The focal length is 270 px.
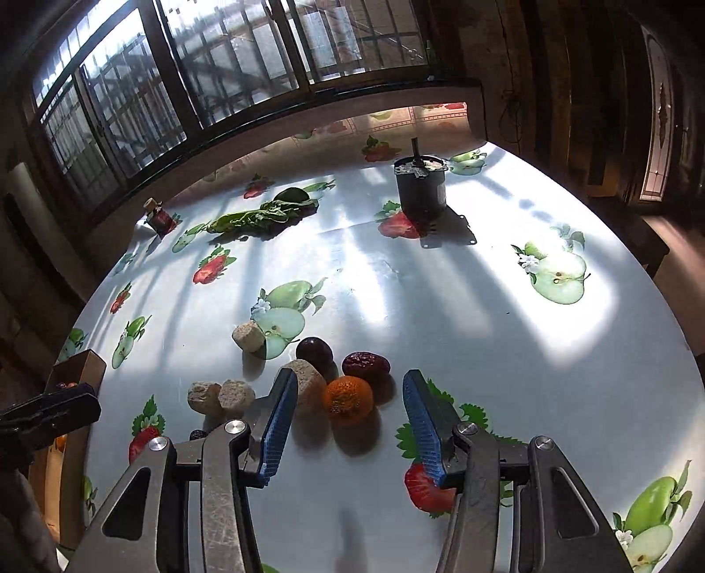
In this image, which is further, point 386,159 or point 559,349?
point 386,159

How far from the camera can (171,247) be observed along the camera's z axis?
46.1 centimetres

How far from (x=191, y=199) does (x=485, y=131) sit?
4.090ft

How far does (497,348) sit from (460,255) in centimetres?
10.5

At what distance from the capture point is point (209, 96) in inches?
35.98

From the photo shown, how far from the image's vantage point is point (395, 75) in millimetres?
865

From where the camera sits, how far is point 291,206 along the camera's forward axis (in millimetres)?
366

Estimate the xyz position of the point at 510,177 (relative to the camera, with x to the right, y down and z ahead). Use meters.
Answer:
(0.217, -0.170, 0.286)

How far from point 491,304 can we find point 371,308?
0.100 metres

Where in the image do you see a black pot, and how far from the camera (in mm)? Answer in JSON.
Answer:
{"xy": [421, 187], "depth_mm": 268}

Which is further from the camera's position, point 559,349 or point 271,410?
point 559,349

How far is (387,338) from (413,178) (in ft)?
0.584

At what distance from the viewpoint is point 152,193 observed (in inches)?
43.34

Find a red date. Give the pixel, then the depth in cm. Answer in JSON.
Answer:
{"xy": [367, 365], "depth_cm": 17.0}

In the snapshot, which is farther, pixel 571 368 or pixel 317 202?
pixel 317 202

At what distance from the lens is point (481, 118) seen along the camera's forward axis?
0.905 m

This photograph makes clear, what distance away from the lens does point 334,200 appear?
37.8 cm

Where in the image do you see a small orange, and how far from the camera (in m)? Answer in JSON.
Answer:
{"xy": [348, 399], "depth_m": 0.149}

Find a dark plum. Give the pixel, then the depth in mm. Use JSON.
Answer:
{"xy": [314, 351], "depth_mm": 185}

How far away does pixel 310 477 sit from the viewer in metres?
0.144

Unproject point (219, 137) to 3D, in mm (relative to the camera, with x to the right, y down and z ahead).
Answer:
(-603, -782, 985)
